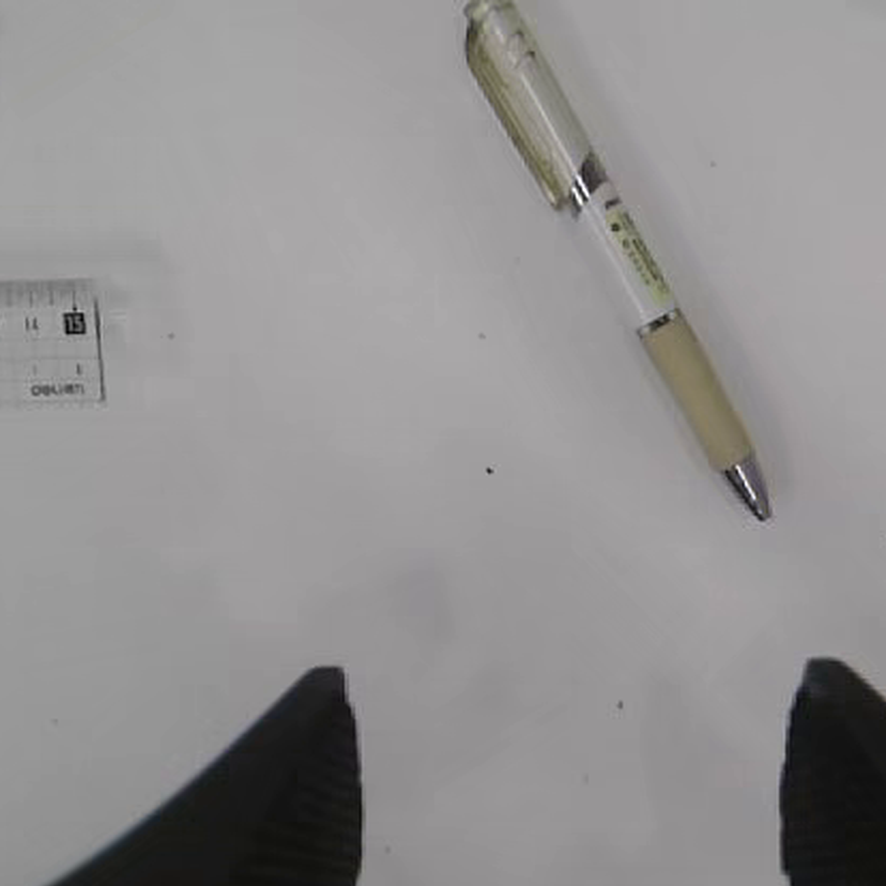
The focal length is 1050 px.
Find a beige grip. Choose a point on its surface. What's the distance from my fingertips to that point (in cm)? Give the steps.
Where the fingertips would meet: pixel (566, 694), depth ≈ 12.1 cm
Beige grip: pixel (673, 347), depth ≈ 24.4 cm
Ahead = object depth − fingertip depth = 24.4 − 12.1 = 12.3 cm
Right of the fingertips ≈ 2.4 cm
Down from the fingertips ≈ -5.5 cm
Distance = √(ahead² + right² + down²) = √(12.3² + 2.4² + (-5.5)²) = 13.7 cm
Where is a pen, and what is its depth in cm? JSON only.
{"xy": [516, 80], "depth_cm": 23.7}
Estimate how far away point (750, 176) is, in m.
0.250
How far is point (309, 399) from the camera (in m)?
0.257
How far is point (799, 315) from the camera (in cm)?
25.3
